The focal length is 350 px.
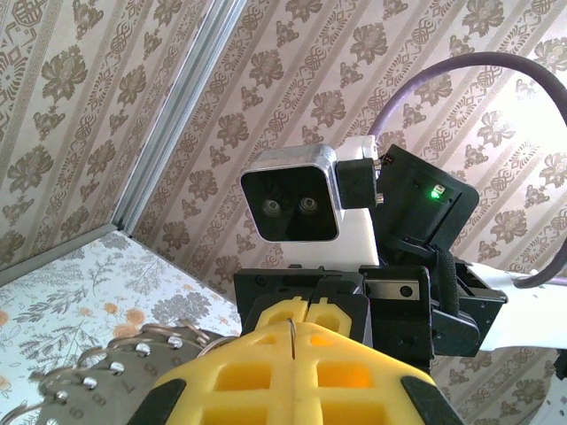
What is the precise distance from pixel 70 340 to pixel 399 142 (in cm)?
62.4

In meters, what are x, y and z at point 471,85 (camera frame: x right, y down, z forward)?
(0.336, -0.232, 0.620)

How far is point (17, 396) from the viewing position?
36.8cm

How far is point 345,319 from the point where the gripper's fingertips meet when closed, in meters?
0.050

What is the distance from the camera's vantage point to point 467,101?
0.628 m

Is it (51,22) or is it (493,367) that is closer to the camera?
(51,22)

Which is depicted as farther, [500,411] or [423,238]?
[500,411]

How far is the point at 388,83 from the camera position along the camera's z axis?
0.638 metres

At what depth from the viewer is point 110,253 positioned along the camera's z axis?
637 millimetres

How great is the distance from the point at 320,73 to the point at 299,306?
59.0 cm

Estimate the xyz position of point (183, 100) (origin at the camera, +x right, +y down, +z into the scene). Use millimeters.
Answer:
(-202, -222, 678)

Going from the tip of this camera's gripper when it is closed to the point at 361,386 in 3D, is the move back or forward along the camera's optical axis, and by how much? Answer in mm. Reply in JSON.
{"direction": "back", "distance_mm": 22}

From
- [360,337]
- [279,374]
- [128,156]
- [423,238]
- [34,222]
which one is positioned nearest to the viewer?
[279,374]

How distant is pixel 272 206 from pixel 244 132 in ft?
1.849

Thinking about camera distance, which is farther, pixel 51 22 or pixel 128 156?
pixel 128 156

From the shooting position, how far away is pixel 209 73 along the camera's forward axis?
67.2 centimetres

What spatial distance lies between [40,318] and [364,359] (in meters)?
0.528

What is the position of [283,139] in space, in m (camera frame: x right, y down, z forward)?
(-0.007, -0.147, 0.690)

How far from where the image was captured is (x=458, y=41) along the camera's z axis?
60.5 centimetres

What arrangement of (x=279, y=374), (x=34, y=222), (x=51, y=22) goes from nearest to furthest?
(x=279, y=374) < (x=51, y=22) < (x=34, y=222)

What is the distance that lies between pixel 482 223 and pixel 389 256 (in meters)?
0.550

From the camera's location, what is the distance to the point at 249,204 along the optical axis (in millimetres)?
165

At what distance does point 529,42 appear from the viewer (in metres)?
0.591

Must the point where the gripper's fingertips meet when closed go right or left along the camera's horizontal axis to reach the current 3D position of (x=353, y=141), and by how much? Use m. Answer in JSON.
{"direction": "right", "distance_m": 0.032}

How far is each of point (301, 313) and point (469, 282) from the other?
0.201m

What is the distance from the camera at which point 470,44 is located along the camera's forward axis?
1.982 feet

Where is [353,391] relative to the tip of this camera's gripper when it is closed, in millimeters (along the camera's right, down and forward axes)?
(10, -3, -34)
